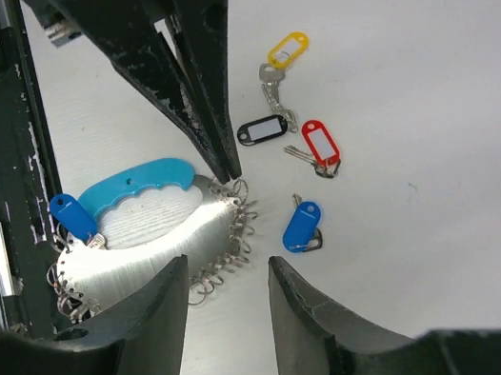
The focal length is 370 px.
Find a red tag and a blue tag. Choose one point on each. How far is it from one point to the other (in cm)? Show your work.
Red tag: at (316, 136), depth ≈ 34.1 cm
Blue tag: at (302, 226), depth ≈ 32.0 cm
Difference across the image ≈ 8.4 cm
Depth difference = 34.1 - 32.0 = 2.1 cm
Straight-line distance = sqrt(difference across the image^2 + depth difference^2) = sqrt(8.4^2 + 2.1^2) = 8.7 cm
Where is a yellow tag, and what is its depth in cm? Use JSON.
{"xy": [295, 43], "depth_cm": 36.5}
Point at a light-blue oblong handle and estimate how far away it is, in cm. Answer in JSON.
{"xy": [167, 171], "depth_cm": 34.1}
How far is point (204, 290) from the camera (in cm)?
31.9
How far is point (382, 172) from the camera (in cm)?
33.3
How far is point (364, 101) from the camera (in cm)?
34.8
